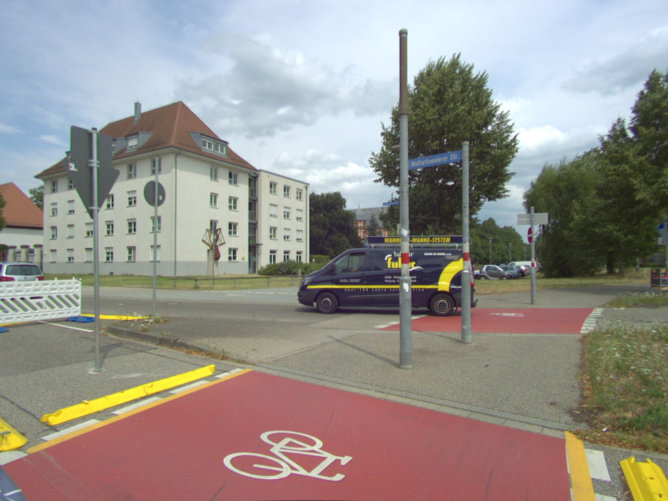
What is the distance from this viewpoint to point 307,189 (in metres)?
57.5

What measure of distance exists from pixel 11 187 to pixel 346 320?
246 feet

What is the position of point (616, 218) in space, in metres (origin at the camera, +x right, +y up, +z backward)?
(13.98, 1.53, -21.62)

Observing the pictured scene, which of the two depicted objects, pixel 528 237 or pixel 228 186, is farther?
pixel 228 186

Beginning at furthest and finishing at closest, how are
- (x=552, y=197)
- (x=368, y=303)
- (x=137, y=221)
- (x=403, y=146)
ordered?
(x=137, y=221) > (x=552, y=197) > (x=368, y=303) > (x=403, y=146)

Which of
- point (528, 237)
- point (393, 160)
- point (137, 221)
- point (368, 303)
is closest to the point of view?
point (368, 303)

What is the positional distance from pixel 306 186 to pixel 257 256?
45.6 ft

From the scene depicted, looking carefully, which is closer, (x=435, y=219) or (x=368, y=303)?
(x=368, y=303)

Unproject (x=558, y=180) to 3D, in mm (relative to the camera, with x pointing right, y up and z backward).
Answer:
(19173, 5844, -36876)

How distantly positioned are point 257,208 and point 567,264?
1270 inches

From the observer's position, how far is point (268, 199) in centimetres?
4988

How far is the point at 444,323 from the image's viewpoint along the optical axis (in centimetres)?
1050

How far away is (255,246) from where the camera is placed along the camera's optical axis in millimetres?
47363

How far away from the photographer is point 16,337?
8.13 meters

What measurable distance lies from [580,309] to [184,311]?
13.0 m

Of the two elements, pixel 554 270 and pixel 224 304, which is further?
pixel 554 270

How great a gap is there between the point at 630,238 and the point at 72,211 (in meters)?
52.8

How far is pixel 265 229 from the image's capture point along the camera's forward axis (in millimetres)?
49315

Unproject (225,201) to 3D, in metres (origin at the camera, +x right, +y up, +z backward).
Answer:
(-11.49, 5.05, -43.45)

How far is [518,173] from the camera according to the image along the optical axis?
21322 mm

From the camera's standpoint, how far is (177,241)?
3780 cm

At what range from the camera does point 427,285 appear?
11919 mm

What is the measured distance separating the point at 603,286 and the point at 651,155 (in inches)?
362
